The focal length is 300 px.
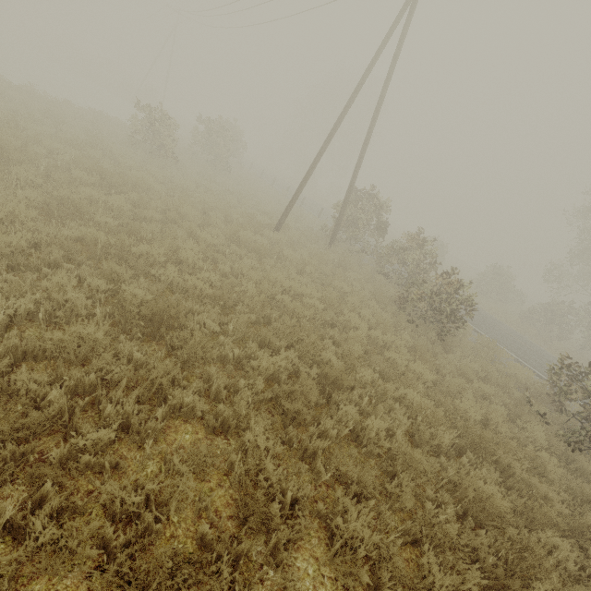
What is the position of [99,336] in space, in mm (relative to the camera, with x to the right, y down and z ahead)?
(-2462, 516, 3707)

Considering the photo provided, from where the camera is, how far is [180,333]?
4.46 m

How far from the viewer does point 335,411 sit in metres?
4.97

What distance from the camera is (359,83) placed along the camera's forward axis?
38.1ft

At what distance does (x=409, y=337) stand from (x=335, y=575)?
709 cm

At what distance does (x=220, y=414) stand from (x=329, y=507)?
183 centimetres

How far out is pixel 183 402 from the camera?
382 centimetres

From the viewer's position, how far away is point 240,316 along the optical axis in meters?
5.71

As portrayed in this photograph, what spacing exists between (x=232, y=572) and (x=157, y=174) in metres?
12.5

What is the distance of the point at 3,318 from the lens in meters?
3.62

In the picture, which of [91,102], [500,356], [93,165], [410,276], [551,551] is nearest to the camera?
[551,551]

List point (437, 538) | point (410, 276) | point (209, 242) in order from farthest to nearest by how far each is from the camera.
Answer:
point (410, 276)
point (209, 242)
point (437, 538)

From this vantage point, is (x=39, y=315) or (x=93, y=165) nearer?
(x=39, y=315)

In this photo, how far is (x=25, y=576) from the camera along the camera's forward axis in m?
2.24

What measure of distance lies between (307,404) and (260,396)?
0.81m

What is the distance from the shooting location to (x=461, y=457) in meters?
5.88

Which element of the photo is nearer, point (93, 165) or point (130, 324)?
point (130, 324)

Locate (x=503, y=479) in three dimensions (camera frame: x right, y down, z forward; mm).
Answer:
(3868, 3422, 5488)

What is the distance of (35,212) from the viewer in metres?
5.55

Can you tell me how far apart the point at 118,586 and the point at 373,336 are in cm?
670

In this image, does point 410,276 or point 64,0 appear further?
point 64,0

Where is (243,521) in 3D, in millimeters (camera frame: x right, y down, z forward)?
(-554, 2397, 3137)
